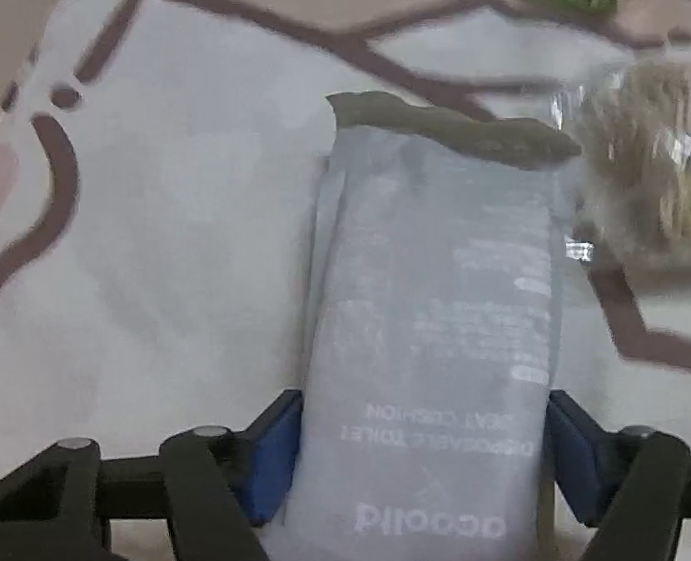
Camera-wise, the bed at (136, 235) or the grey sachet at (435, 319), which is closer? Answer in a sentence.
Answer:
For the bed at (136, 235) versus the grey sachet at (435, 319), closer to the camera is the grey sachet.
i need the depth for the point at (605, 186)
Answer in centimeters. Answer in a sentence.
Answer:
Along the camera's viewing axis, the point at (605, 186) is 19.2cm out.
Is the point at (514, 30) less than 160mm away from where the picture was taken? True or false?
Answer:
False
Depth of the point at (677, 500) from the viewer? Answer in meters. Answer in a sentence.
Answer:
The point at (677, 500) has a depth from the camera of 0.075m.
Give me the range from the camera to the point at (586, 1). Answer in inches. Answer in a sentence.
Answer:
The point at (586, 1) lies at roughly 9.5in from the camera.
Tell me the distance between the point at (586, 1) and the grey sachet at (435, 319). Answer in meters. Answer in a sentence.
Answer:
From the point at (586, 1) to the grey sachet at (435, 319) it is 0.182m.
